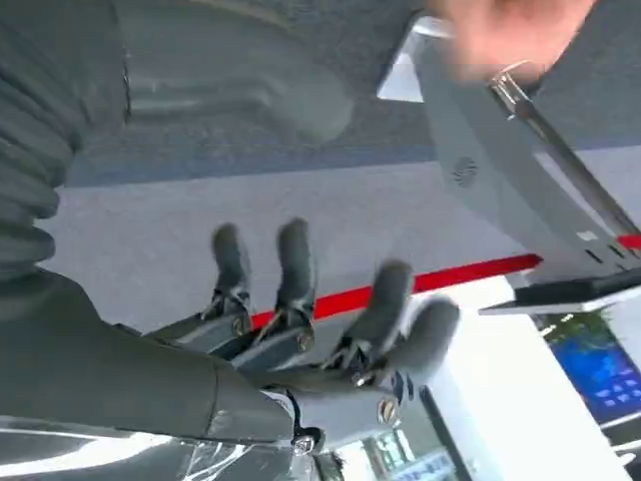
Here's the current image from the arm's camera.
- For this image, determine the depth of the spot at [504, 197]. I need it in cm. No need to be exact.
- 117 centimeters
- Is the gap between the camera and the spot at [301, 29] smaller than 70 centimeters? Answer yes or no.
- No
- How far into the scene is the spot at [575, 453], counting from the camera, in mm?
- 2998 millimeters
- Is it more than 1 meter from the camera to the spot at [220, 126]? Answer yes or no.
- Yes
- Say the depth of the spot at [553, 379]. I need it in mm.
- 3279 millimeters
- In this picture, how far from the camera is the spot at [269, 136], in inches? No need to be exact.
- 64 inches
